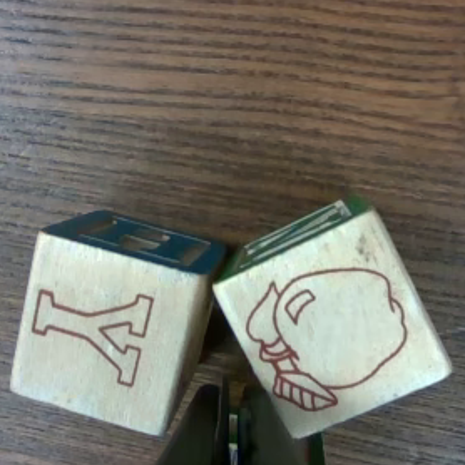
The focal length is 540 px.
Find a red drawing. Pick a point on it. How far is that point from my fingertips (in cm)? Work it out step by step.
Where the fingertips would meet: pixel (231, 412), depth: about 9.5 cm
Red drawing: pixel (325, 355), depth: about 8.7 cm
Ahead = object depth - fingertip depth = 8.7 - 9.5 = -0.8 cm
Right of the fingertips: about 1.5 cm
Down from the fingertips: about -1.2 cm
Straight-line distance = sqrt(ahead^2 + right^2 + down^2) = sqrt((-0.8)^2 + 1.5^2 + (-1.2)^2) = 2.1 cm
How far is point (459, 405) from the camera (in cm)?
11.7
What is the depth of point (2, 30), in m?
0.12
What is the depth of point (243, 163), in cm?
11.5
